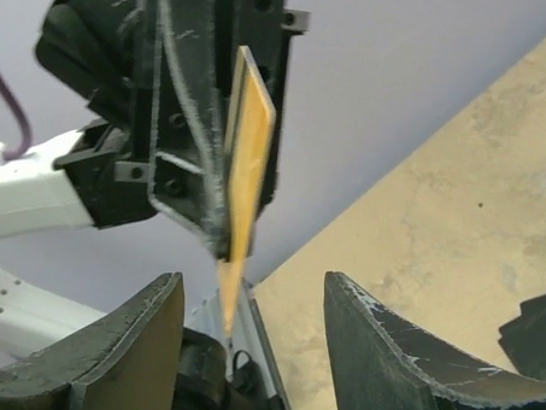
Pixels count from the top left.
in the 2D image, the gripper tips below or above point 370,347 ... Above.
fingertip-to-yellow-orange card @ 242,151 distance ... 2in.
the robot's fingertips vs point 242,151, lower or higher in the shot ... Lower.
